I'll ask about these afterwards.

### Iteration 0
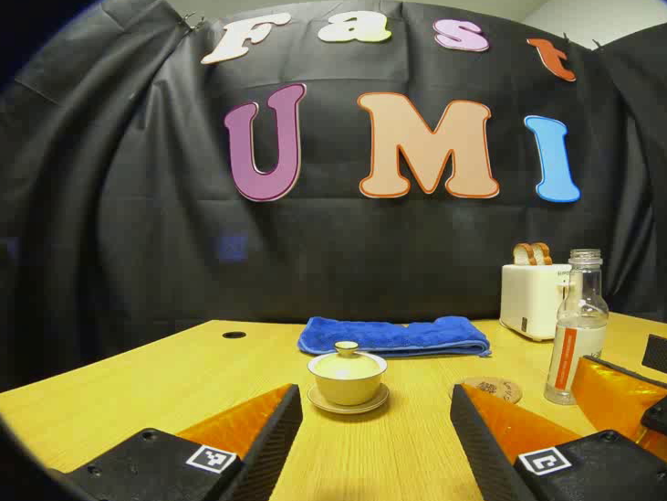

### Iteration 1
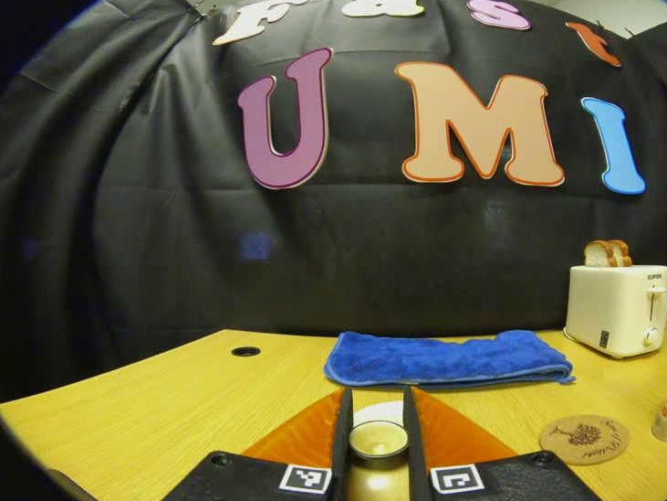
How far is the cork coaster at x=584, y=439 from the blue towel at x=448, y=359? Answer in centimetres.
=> about 20.7 cm
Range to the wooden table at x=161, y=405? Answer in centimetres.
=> about 24.8 cm
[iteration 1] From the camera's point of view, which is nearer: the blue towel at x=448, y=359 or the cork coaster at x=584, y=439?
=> the cork coaster
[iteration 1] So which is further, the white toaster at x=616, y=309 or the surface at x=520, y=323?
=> the surface at x=520, y=323
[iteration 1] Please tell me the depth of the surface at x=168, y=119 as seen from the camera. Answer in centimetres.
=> about 60.3 cm
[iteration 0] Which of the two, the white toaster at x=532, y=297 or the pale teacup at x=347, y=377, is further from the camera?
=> the white toaster
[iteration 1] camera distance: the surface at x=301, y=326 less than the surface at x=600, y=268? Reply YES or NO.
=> NO
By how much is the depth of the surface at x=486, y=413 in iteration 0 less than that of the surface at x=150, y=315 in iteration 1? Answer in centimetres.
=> 48.0 cm
